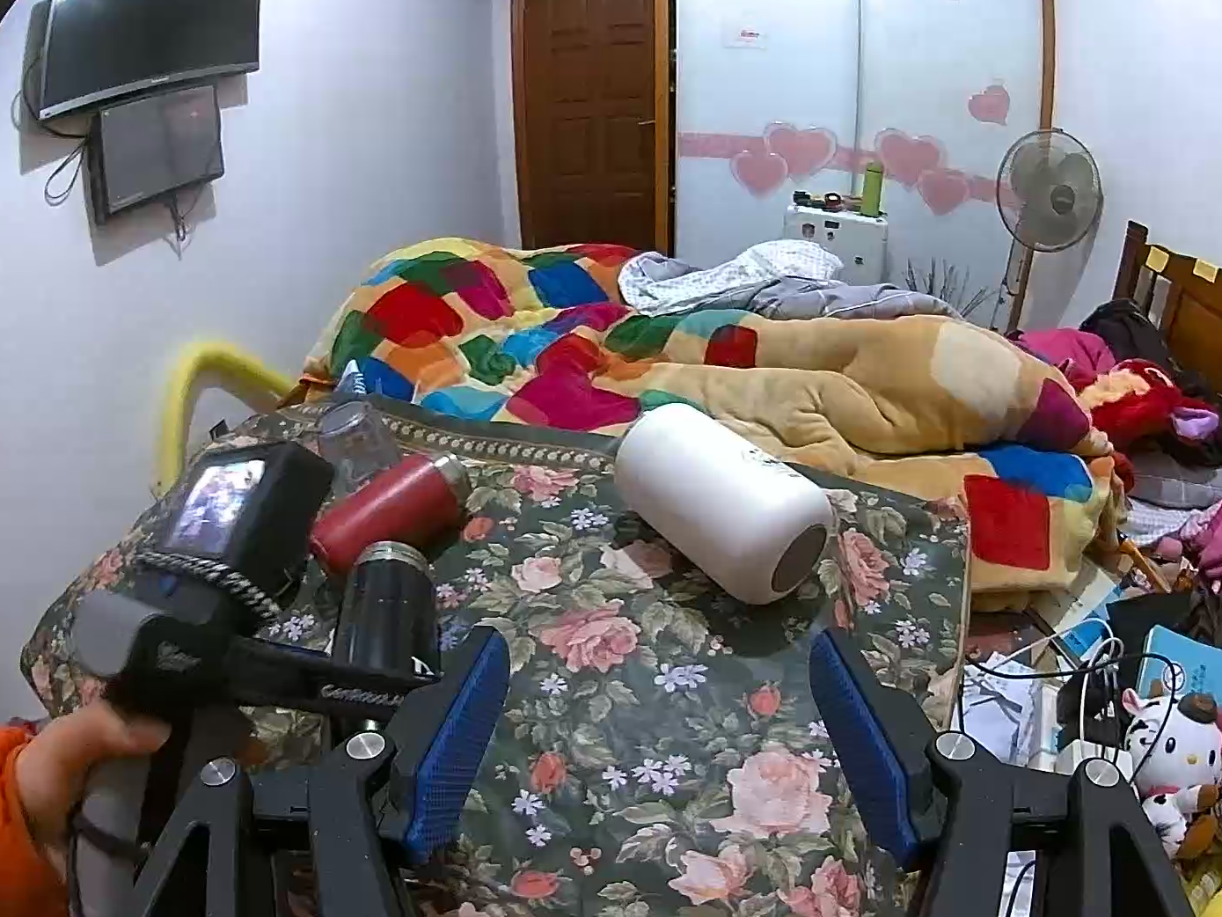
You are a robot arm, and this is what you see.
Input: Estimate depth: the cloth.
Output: 28.8 cm
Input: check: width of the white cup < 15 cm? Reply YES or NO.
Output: YES
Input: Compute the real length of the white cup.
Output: 15.0 cm
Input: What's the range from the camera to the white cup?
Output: 30.8 cm
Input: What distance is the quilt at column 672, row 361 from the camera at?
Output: 83.3 cm
